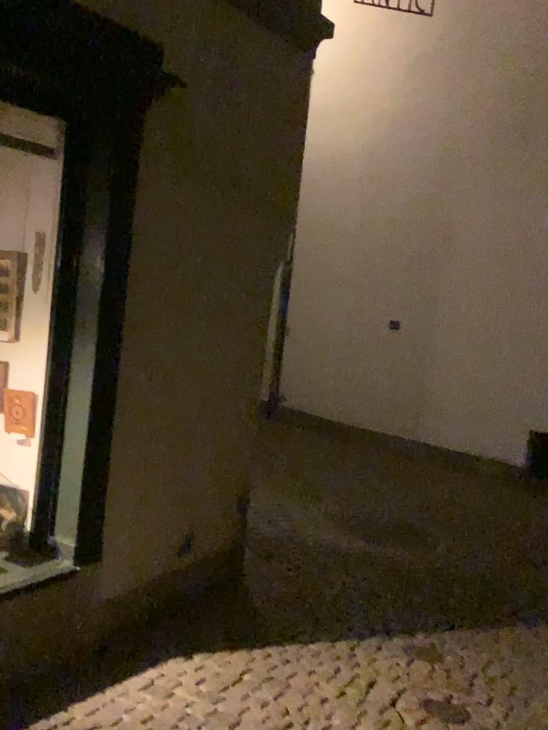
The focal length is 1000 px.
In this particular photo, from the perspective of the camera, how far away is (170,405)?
4500 millimetres

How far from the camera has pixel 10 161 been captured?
13.1 ft

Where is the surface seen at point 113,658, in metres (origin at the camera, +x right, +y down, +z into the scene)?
(-0.64, 1.18, 4.05)

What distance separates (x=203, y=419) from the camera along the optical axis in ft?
15.5

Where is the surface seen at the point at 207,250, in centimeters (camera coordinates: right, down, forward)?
(-30, -53, 461)

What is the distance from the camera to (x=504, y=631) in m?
4.98

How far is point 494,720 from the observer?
396 cm

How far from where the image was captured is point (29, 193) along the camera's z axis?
3995 millimetres

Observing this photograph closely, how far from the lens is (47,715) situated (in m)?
3.49

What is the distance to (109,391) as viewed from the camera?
4.01 meters

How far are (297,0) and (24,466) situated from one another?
2.63 m

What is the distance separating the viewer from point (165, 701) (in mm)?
3752

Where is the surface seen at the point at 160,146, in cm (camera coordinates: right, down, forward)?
(-47, -92, 420)
